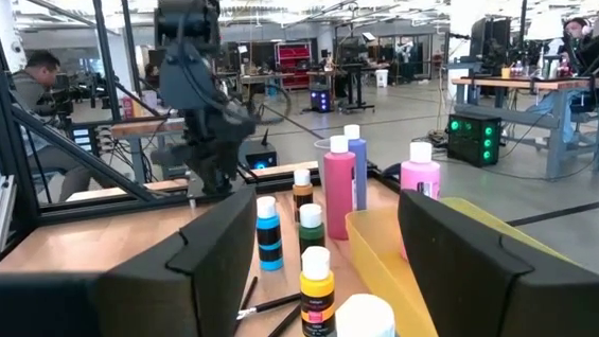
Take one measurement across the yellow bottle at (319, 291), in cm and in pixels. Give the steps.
Physical size: about 3.1 cm
Endpoints: (301, 292), (333, 291)
Size in pixels = sqrt((333 - 301)^2 + (292 - 291)^2) = 32 px
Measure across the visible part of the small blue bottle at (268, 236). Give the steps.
Physical size: about 10.4 cm
Endpoints: (265, 196), (272, 270)
Size in pixels = sqrt((272 - 265)^2 + (270 - 196)^2) = 74 px
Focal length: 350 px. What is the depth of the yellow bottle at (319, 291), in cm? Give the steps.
Depth = focal length * physical size / size in pixels = 350 * 3.1 / 32 = 33.9 cm
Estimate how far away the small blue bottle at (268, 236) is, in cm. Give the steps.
Depth = focal length * physical size / size in pixels = 350 * 10.4 / 74 = 49.2 cm
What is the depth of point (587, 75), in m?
2.913
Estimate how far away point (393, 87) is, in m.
5.688
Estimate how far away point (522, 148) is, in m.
3.895
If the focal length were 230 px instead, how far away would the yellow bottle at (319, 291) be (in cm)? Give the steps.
Depth = focal length * physical size / size in pixels = 230 * 3.1 / 32 = 22.3 cm
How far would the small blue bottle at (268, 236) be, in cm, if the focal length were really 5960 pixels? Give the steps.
Depth = focal length * physical size / size in pixels = 5960 * 10.4 / 74 = 837.6 cm
